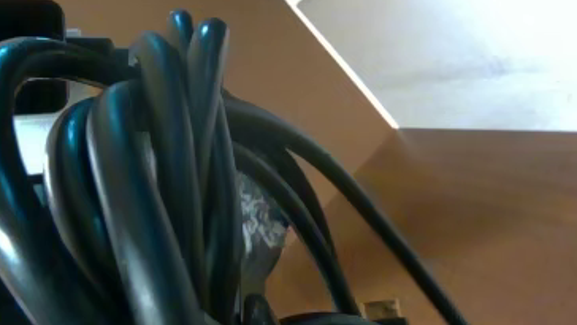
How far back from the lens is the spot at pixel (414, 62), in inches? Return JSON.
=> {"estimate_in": 36.6}
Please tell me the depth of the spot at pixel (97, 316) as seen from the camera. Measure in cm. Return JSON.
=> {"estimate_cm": 6.5}
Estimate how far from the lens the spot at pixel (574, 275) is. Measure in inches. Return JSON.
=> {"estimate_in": 23.9}
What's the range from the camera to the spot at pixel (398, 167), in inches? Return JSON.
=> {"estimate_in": 41.4}
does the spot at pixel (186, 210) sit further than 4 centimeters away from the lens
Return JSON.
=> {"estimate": true}
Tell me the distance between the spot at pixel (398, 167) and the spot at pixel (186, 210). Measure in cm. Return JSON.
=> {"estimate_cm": 100.3}
